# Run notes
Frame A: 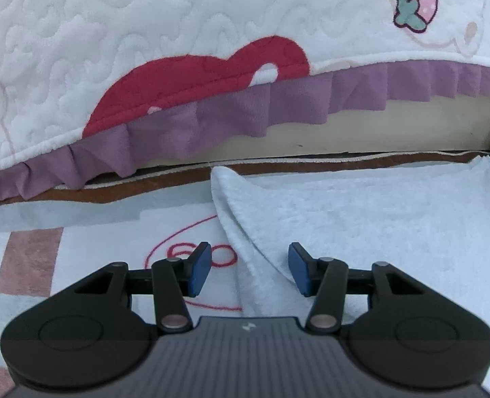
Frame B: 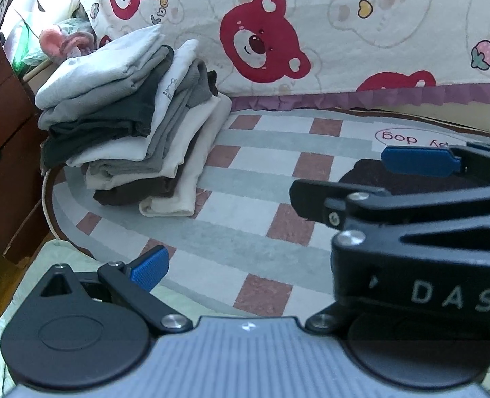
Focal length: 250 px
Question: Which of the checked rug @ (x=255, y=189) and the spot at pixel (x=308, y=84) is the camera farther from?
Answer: The spot at pixel (x=308, y=84).

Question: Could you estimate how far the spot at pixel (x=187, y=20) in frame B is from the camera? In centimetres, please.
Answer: 55.0 centimeters.

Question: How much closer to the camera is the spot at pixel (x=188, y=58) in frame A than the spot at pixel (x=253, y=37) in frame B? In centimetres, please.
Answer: 36.4 centimeters.

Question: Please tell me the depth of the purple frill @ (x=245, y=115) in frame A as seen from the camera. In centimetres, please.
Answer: 20.3 centimeters.

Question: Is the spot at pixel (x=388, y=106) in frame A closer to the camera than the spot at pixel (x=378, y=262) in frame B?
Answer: No.

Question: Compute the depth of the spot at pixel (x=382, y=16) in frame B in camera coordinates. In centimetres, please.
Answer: 35.7 centimeters.

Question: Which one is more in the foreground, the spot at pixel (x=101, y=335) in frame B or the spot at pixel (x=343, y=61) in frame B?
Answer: The spot at pixel (x=101, y=335) in frame B.

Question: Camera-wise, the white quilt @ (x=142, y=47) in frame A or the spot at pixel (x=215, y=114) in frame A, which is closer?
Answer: The white quilt @ (x=142, y=47) in frame A.

